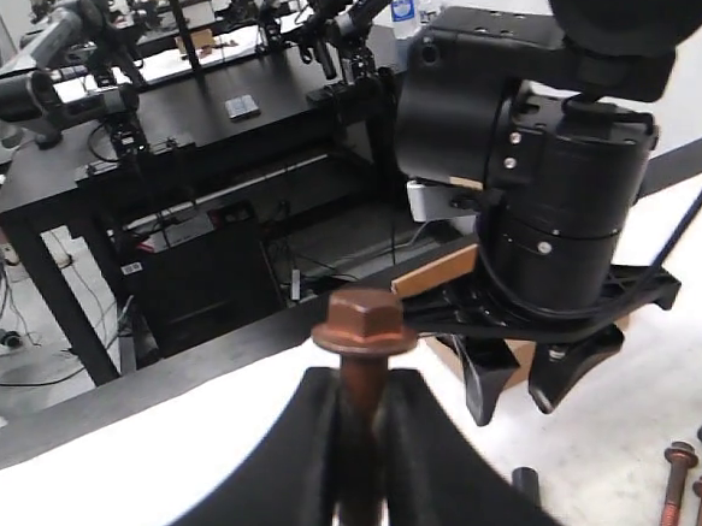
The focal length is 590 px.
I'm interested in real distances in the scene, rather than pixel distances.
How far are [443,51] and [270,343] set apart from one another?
42.1 centimetres

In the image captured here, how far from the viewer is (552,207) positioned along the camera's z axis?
262mm

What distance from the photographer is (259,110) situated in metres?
1.43

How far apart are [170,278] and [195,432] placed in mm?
1298

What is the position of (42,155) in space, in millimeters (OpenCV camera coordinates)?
(-787, -274, 1523)

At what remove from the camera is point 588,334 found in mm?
303

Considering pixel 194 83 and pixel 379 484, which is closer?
pixel 379 484

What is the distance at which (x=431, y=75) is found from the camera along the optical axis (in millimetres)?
263

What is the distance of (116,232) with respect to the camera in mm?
2171

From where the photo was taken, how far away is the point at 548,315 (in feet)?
0.95

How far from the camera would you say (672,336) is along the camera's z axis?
0.50 metres

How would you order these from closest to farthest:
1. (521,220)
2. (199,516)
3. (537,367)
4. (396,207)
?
(199,516) < (521,220) < (537,367) < (396,207)

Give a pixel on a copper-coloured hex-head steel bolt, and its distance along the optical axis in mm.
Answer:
[364,325], 104 mm

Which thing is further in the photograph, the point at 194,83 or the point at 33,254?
the point at 194,83

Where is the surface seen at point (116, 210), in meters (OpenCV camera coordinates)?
(-0.509, -0.115, 1.291)

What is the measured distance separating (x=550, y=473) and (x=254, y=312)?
4.980ft

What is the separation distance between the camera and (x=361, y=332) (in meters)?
0.10

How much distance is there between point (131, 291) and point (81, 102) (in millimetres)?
760
